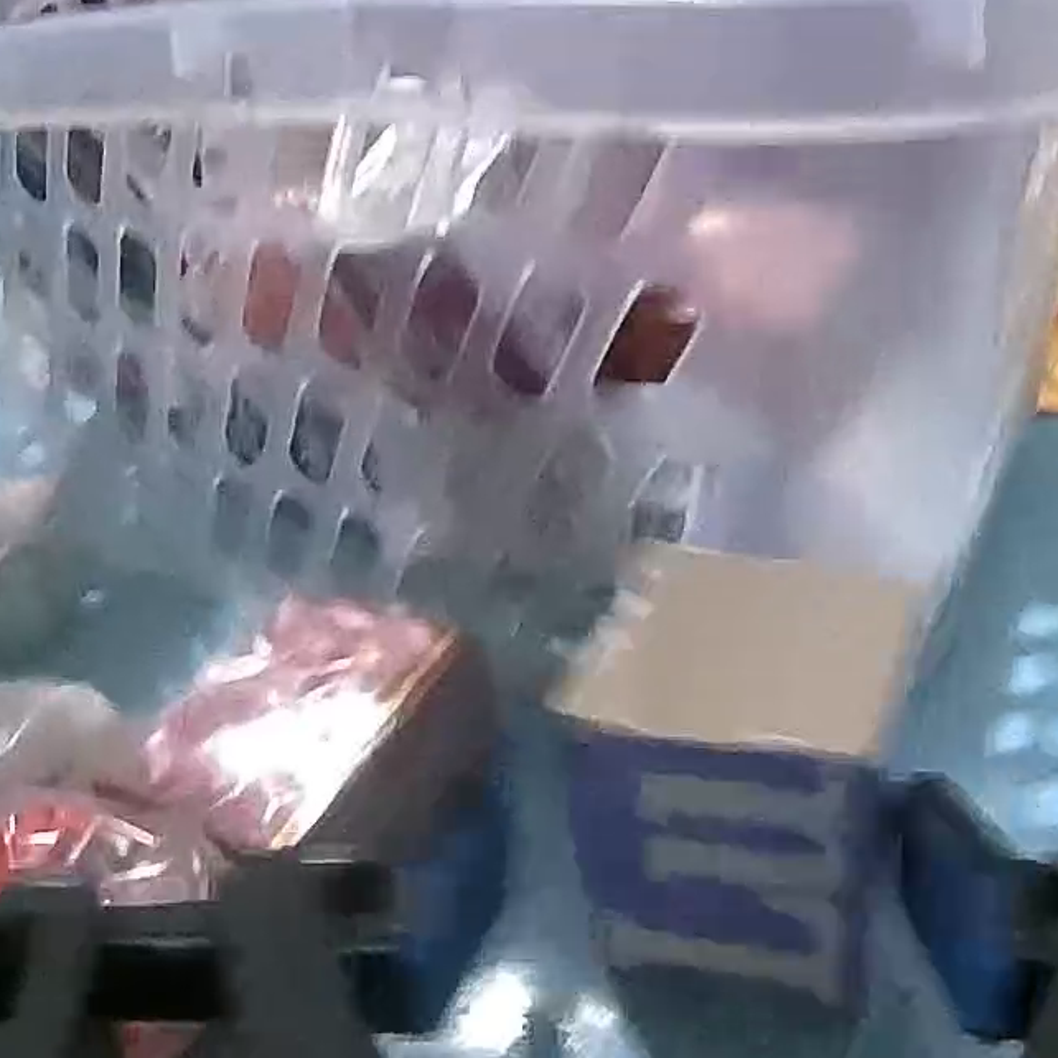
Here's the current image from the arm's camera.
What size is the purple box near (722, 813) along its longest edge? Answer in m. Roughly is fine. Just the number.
0.05

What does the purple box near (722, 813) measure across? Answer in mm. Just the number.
33

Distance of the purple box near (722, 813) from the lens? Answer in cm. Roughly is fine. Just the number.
13

